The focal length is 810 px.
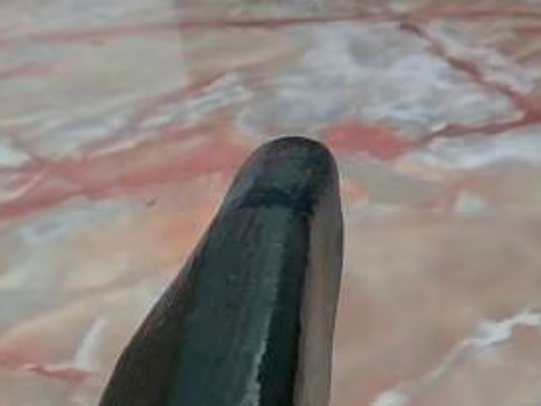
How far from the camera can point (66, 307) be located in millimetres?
380

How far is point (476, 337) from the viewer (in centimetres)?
33.4

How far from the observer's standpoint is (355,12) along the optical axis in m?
0.682

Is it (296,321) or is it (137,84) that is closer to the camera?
(296,321)

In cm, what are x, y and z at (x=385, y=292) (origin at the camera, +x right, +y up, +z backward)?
(5.2, -4.0, -36.4)

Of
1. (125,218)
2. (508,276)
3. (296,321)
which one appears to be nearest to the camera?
(296,321)

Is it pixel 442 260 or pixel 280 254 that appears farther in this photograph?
pixel 442 260

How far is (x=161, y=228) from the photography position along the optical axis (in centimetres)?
42.5

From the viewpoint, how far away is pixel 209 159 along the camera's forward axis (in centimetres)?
48.2

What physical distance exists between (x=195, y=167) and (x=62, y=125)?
116 mm

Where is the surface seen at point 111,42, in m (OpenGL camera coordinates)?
(-0.130, 0.133, -0.664)

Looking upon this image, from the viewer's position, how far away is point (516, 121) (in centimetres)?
48.9

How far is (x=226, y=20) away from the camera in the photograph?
0.686 metres

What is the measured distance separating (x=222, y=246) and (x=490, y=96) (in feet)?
1.572

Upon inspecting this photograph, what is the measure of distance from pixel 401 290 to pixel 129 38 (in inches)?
15.35

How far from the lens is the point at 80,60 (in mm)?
635

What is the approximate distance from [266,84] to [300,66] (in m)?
0.038

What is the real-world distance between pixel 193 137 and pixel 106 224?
0.098 m

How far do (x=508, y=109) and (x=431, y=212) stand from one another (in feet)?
0.432

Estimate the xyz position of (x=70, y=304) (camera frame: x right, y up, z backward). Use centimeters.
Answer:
(-9.0, -4.4, -38.2)

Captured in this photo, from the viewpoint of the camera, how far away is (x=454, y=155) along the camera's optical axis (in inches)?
18.12

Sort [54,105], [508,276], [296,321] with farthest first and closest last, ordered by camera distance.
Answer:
[54,105] > [508,276] > [296,321]

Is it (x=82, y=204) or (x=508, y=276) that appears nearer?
(x=508, y=276)
